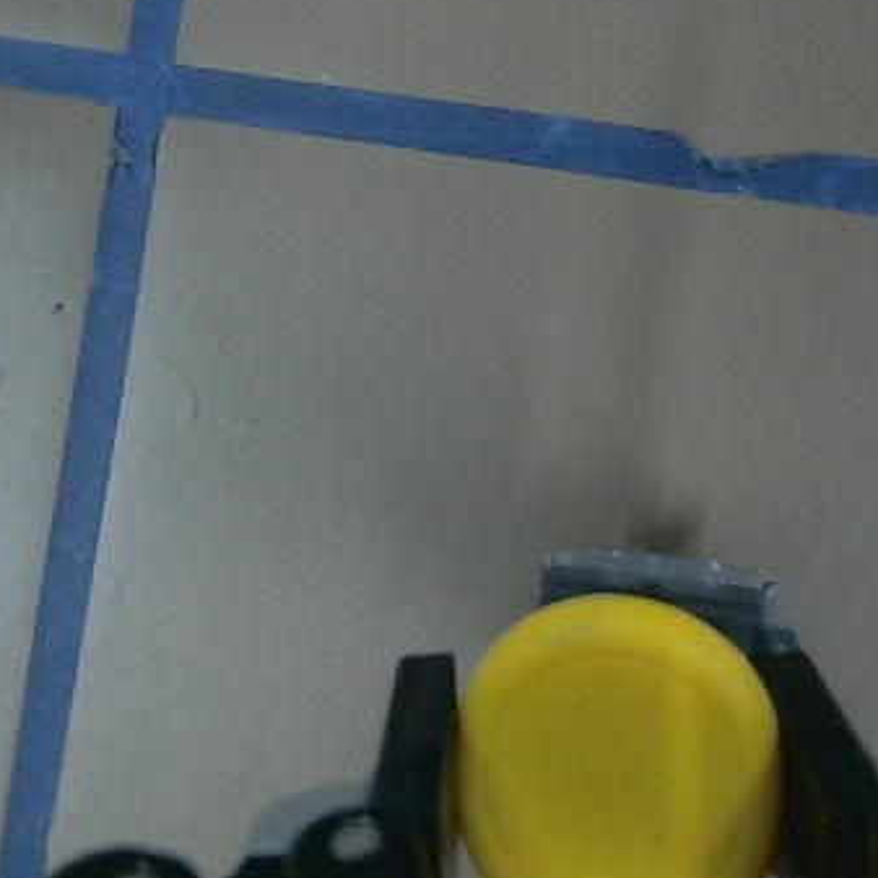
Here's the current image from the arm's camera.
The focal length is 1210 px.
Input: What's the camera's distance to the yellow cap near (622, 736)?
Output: 14.2 cm
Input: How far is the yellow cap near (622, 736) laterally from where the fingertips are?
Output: right: 0.1 cm
